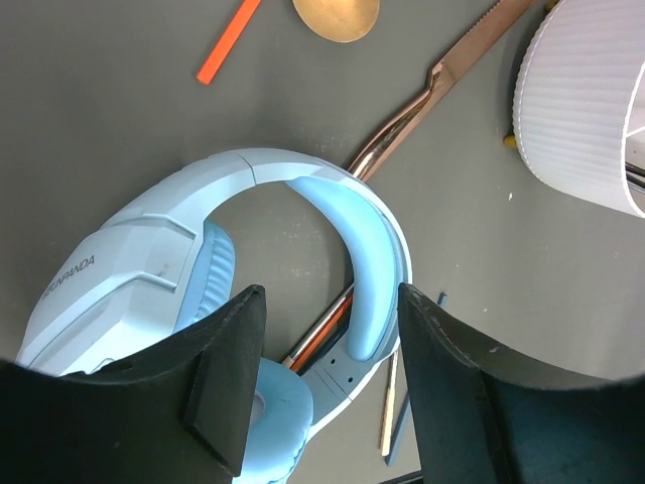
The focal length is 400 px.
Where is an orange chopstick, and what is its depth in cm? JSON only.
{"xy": [229, 37], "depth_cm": 19.6}
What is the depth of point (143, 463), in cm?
6.1
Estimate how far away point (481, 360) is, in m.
0.079
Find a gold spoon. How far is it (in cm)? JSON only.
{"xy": [341, 20], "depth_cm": 19.5}
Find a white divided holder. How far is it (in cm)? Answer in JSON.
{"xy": [578, 106], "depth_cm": 21.7}
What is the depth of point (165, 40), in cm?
19.0
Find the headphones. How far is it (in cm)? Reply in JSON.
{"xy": [153, 271], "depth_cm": 15.1}
